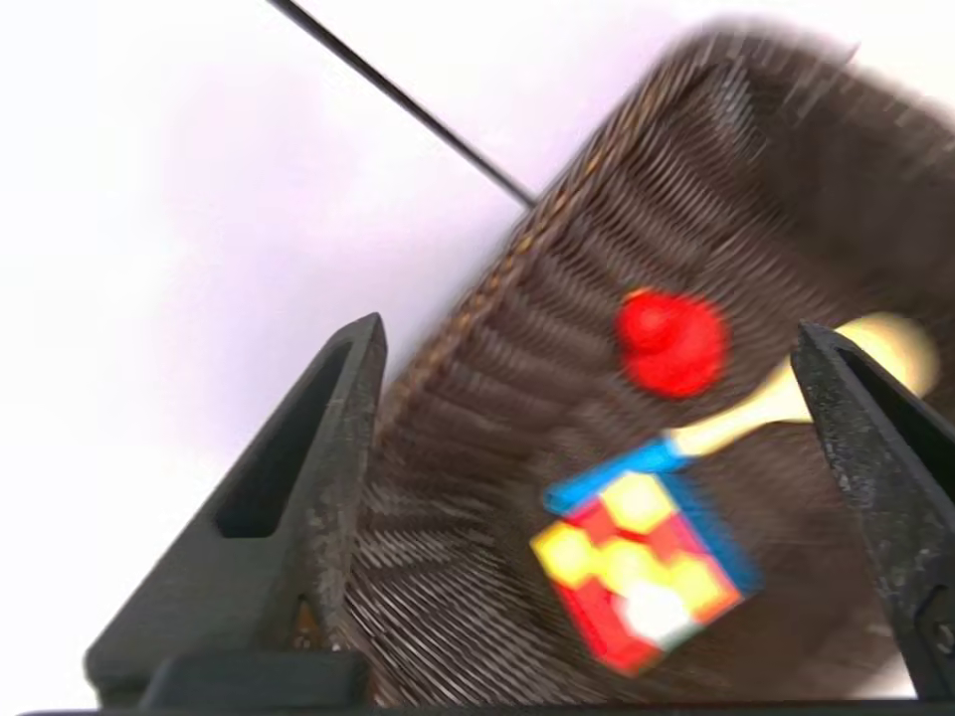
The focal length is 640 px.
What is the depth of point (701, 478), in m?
0.31
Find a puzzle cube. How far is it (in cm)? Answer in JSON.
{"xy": [642, 567], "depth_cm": 24.8}
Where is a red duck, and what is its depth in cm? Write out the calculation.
Location: (670, 343)
Endpoints: (616, 334), (726, 356)
Apparent span = √((726 - 616)² + (356 - 334)²) = 112 px
Real span ≈ 5.4 cm
Distance = focal length × real span / apparent span = 640 × 5.4 / 112 = 30.9 cm
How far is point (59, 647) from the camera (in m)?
0.30
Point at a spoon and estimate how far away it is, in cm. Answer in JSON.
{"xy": [752, 414], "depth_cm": 30.1}
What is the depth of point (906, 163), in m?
0.21
